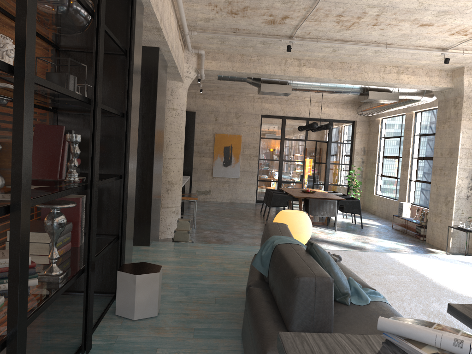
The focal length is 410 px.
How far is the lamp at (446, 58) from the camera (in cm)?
678.6
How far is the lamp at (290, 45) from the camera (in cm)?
663.4
